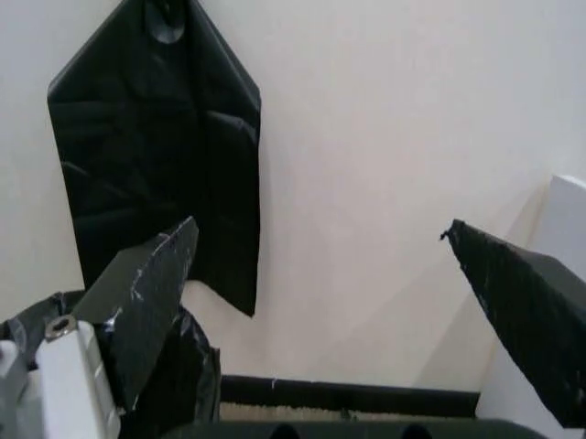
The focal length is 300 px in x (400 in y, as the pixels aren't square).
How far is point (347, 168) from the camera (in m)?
0.467
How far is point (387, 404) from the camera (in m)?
0.608
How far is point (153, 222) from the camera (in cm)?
47.2
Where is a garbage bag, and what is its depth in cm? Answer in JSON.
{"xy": [156, 102], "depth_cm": 41.0}
